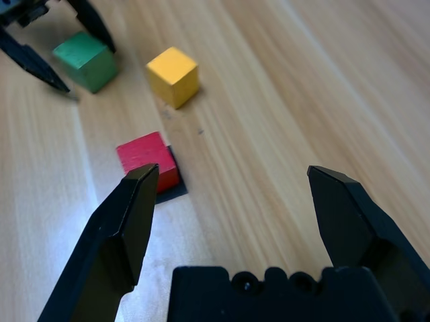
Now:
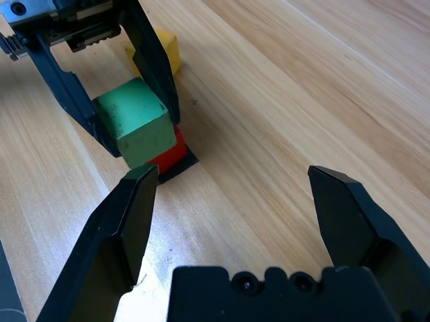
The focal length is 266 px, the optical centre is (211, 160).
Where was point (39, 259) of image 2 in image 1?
[18, 250]
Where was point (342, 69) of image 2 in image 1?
[352, 133]
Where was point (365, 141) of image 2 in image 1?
hidden
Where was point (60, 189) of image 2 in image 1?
[54, 187]
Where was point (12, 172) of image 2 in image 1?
[15, 158]
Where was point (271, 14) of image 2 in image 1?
[300, 57]
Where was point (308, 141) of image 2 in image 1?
[297, 199]
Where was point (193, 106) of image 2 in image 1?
[198, 136]
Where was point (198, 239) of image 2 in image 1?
[165, 270]
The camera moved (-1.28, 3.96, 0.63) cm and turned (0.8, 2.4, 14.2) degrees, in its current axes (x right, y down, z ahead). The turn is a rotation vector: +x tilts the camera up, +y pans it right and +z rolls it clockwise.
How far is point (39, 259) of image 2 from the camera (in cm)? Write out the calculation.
Same point in image 1: (18, 250)
Lens distortion: small
Without the rotation = (18, 250) rotated by (-0.8, -2.4, -14.2) degrees = (29, 305)
Shift in y = 305 - 259 = 46 px
Pixels from centre = 305 - 160 = 145 px
Depth = (focal length × move down - pixels from centre × move ahead) / shift = (266 × 3.96 - 145 × 0.63) / 46 = (1053.36 - 91.35) / 46 = 962.01 / 46 = 20.9 cm
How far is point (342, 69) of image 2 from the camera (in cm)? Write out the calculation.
Same point in image 1: (352, 133)
Lens distortion: small
Without the rotation = (352, 133) rotated by (-0.8, -2.4, -14.2) degrees = (328, 106)
Shift in y = 106 - 69 = 37 px
Pixels from centre = 106 - 160 = -54 px
Depth = (focal length × move down - pixels from centre × move ahead) / shift = (266 × 3.96 - (-54) × 0.63) / 37 = (1053.36 - (-34.02)) / 37 = 1087.38 / 37 = 29.4 cm
